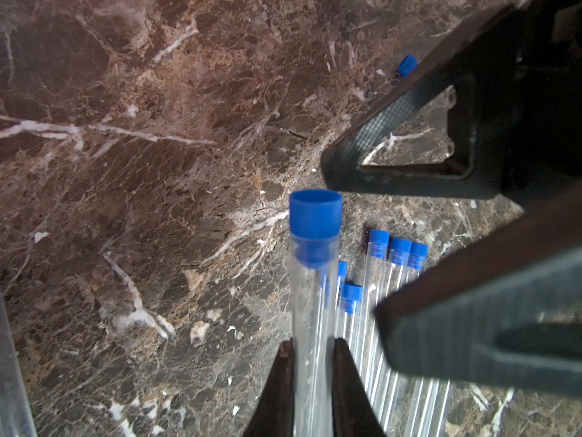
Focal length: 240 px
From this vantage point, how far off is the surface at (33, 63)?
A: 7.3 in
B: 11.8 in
A

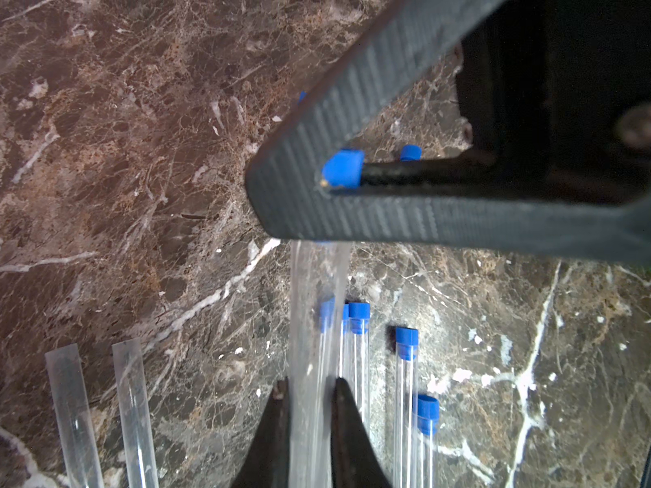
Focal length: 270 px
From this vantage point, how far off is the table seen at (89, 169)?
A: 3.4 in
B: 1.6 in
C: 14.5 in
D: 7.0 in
D

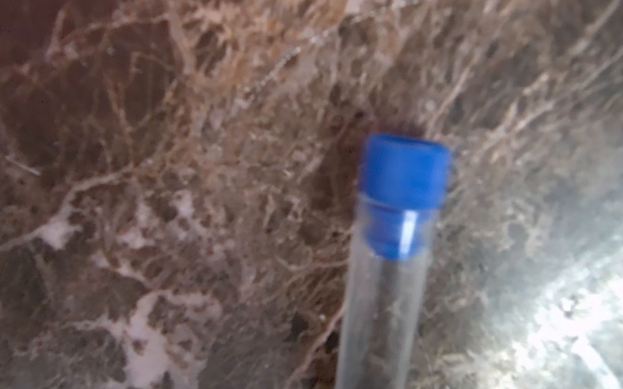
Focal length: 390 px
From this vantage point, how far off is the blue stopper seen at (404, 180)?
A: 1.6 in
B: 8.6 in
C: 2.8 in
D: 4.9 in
C

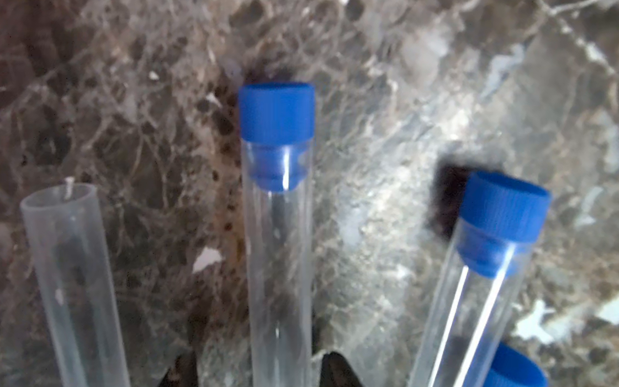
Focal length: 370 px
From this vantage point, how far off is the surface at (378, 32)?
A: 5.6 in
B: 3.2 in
B

